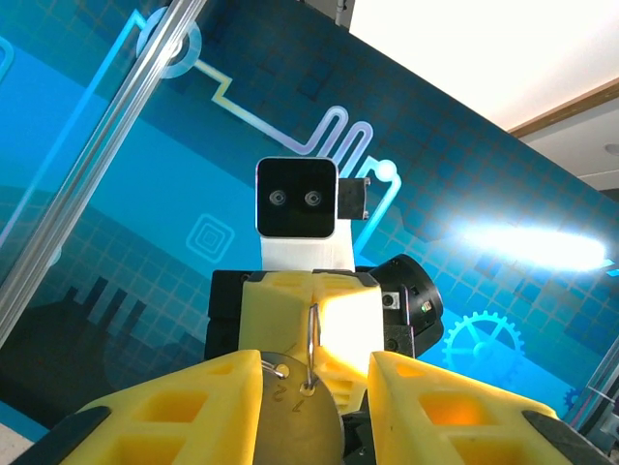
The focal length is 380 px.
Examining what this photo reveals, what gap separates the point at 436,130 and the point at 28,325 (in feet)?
2.802

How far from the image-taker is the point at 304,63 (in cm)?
68.5

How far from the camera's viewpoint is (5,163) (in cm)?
53.9

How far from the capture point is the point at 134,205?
703 mm

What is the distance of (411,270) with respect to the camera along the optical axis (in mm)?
269

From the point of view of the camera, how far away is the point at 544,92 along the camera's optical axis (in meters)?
2.331

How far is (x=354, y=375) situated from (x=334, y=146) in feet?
1.996

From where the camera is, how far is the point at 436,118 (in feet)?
2.245

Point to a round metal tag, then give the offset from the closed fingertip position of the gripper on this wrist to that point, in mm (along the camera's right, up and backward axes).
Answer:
(291, 418), offset (-6, -14, -4)

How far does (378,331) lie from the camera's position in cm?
12.8

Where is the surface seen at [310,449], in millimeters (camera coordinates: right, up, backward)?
(0, -55, -94)

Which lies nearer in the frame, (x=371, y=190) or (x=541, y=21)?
(x=371, y=190)

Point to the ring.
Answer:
[311,339]

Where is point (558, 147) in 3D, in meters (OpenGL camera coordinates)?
(1.745, 0.589, -2.610)

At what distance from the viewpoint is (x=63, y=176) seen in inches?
26.09

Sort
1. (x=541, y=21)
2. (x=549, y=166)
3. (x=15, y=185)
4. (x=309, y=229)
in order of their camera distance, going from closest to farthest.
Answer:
(x=309, y=229) < (x=15, y=185) < (x=549, y=166) < (x=541, y=21)

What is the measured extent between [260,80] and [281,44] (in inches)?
3.04

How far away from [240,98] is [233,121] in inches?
1.74

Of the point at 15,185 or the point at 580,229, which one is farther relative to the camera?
the point at 580,229
